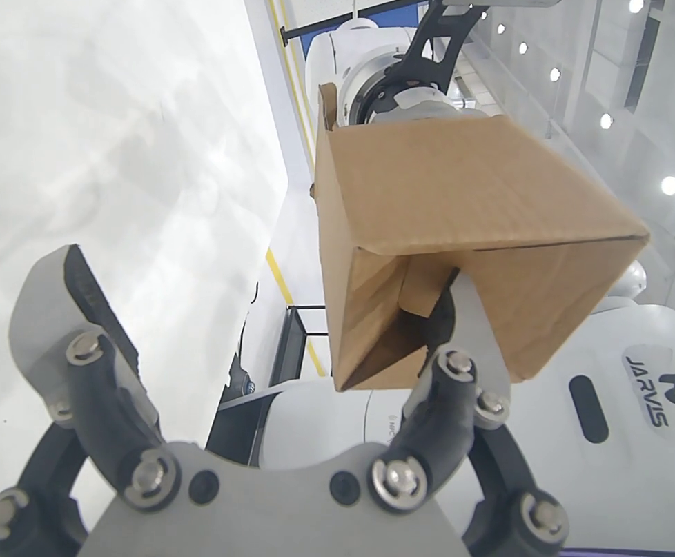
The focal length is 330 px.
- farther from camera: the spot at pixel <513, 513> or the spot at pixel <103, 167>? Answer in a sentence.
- Between the spot at pixel <103, 167> and the spot at pixel <513, 513>, the one that lies farther from the camera is the spot at pixel <103, 167>.
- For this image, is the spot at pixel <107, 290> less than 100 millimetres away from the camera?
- no
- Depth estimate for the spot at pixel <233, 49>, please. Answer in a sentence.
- Looking through the camera, the spot at pixel <233, 49> is about 447 millimetres away.
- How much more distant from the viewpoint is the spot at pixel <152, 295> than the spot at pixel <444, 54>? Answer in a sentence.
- The depth of the spot at pixel <152, 295> exceeds that of the spot at pixel <444, 54> by 61 millimetres.
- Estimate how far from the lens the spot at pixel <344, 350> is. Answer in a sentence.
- From the lens, the spot at pixel <344, 350> is about 130 millimetres away.
